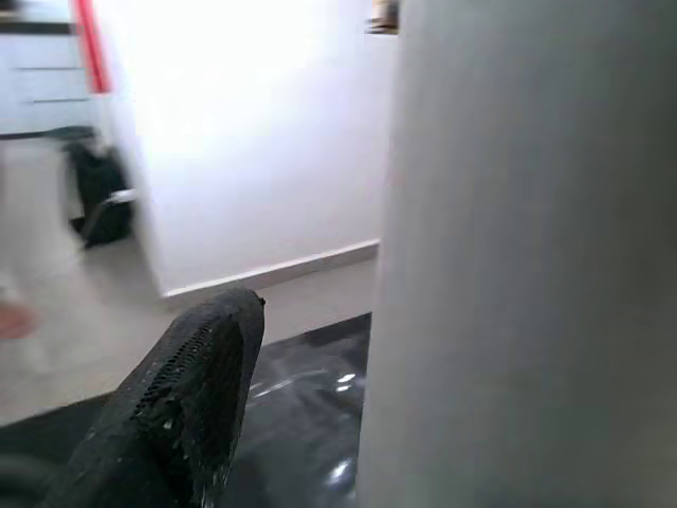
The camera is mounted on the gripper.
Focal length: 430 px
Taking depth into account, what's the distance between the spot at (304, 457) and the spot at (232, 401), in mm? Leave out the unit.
136
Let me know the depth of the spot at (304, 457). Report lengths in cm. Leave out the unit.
19.6
